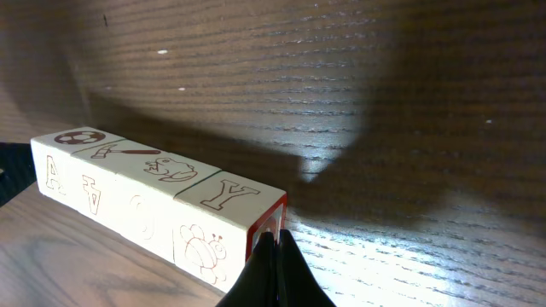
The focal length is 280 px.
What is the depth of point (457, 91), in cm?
7.2
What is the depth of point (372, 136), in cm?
8.5
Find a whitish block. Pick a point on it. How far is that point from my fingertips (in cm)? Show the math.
Where the fingertips would meet: pixel (269, 254), depth ≈ 9.5 cm
Whitish block: pixel (54, 146), depth ≈ 12.3 cm
Forward = object depth − fingertip depth = 12.3 − 9.5 = 2.8 cm
Right of the fingertips ≈ -9.7 cm
Down from the fingertips ≈ -3.8 cm
Total distance = √(forward² + right² + down²) = √(2.8² + (-9.7)² + (-3.8)²) = 10.8 cm
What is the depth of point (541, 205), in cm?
7.0
